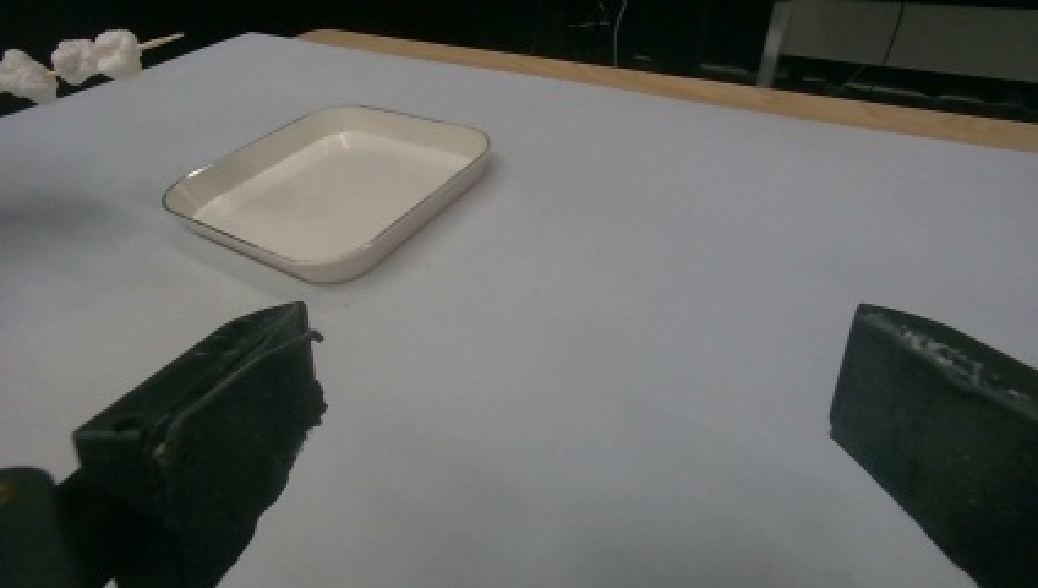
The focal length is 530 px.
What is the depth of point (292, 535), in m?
0.166
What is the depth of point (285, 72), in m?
0.503
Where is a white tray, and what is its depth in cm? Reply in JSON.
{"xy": [319, 197], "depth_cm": 31.9}
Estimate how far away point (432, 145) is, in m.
0.352
